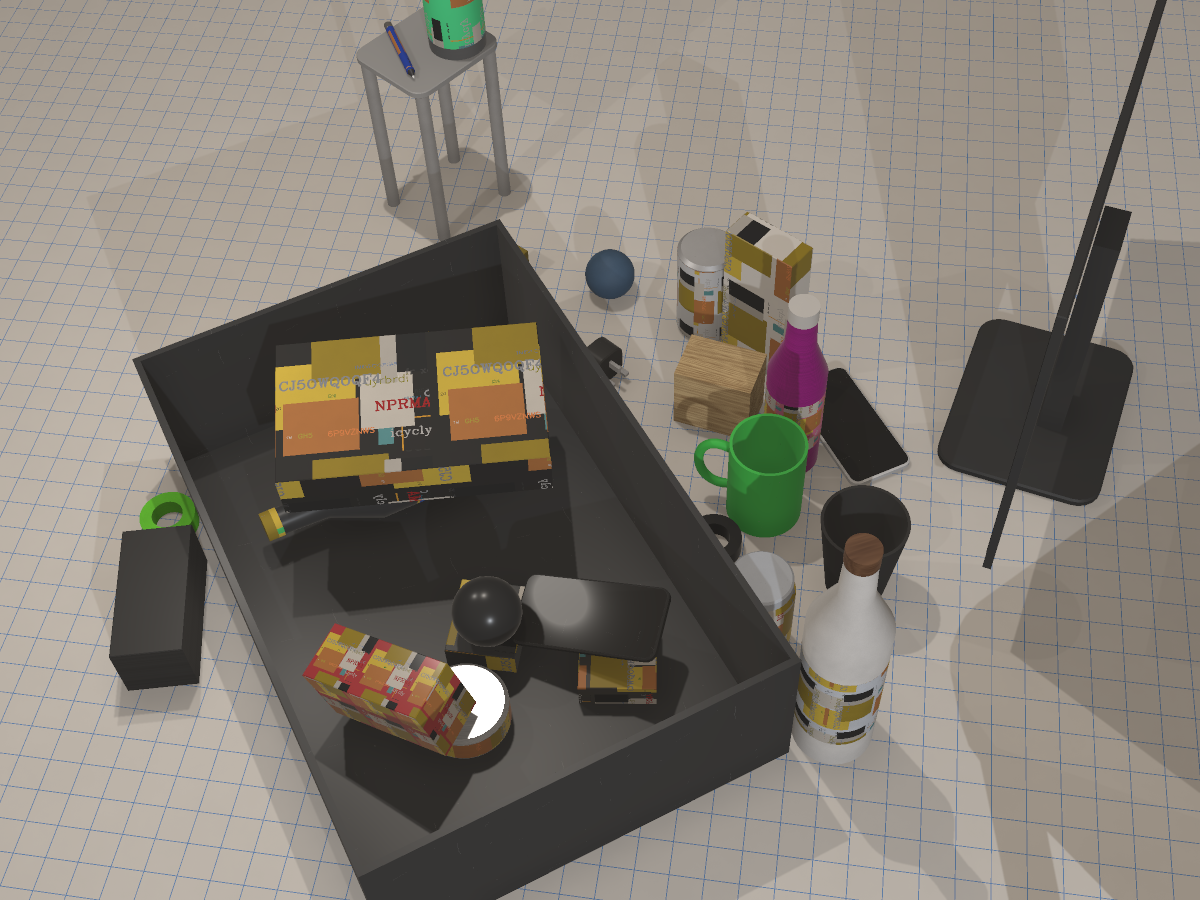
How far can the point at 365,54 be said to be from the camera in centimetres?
170.8

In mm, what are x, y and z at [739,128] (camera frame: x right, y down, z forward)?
(176, -405, 1951)

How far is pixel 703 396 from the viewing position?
63.79 inches

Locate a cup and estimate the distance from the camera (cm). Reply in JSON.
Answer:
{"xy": [863, 517], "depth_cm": 151.0}

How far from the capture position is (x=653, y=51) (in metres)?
2.048

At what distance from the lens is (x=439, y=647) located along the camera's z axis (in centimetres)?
150.9

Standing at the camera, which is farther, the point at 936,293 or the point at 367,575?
the point at 936,293

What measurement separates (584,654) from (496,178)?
0.702m

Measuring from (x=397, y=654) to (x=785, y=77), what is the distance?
1007 millimetres

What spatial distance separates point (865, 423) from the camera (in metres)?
1.650

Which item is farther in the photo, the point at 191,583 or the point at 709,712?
the point at 191,583

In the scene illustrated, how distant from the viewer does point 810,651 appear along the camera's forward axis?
1299mm

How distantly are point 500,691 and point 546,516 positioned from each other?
0.226 meters

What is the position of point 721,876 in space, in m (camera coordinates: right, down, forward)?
(0.107, 0.375, 1.362)

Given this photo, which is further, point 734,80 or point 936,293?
point 734,80

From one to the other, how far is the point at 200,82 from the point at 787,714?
1204 mm

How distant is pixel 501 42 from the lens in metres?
2.070

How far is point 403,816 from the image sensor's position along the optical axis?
4.605 ft
